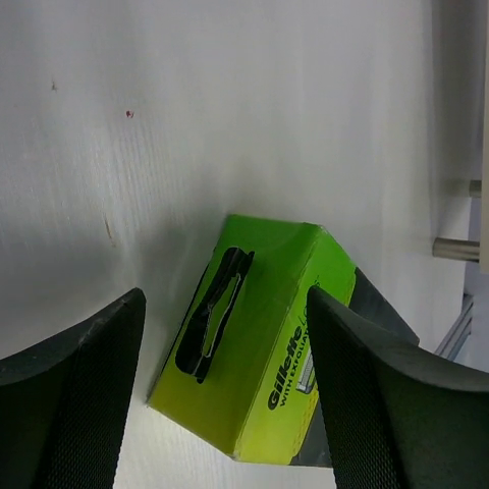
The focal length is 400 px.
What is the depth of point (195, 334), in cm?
15.7
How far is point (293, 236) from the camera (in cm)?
16.8
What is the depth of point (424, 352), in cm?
8.6
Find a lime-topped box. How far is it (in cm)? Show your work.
Position in the image: (236, 379)
Edges: (216, 447), (341, 250)
Size in the image = sqrt((341 - 216)^2 + (447 - 250)^2) = 233 px
Physical size ≈ 9.7 cm
Depth = focal length * physical size / size in the image = 400 * 9.7 / 233 = 16.7 cm
